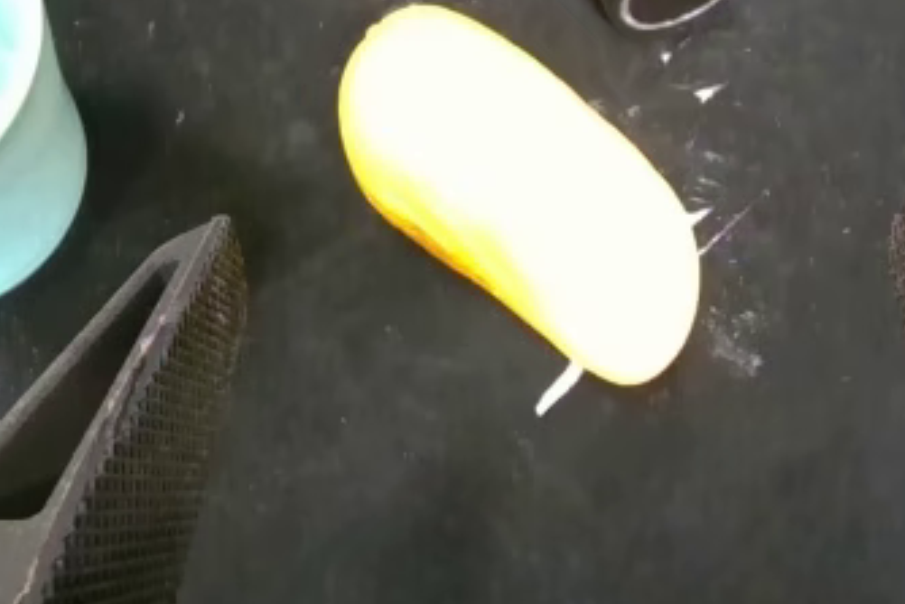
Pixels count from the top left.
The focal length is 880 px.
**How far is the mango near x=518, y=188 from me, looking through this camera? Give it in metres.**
0.222 m

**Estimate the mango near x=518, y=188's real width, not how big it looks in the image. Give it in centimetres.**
5.6 cm

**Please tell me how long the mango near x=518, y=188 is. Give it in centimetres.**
11.6 cm

